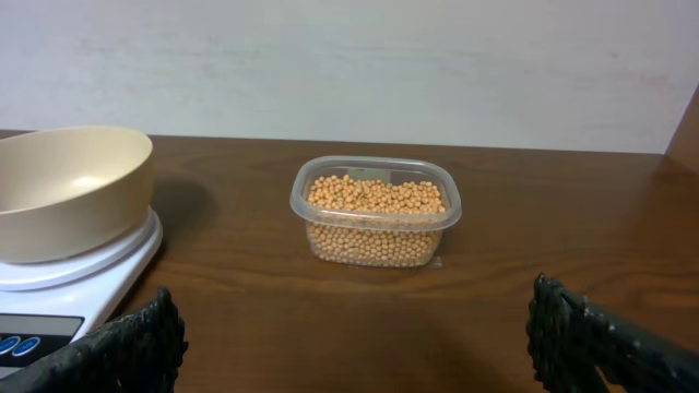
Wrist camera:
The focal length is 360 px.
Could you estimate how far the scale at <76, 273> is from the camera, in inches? 11.2in
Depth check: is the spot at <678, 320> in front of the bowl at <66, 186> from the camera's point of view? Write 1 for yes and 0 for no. 1
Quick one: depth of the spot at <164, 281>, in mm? 330mm
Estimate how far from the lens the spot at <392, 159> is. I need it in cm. 39.4cm
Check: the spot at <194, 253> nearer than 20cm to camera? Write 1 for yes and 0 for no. 0
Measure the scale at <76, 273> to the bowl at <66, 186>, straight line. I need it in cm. 13.4cm
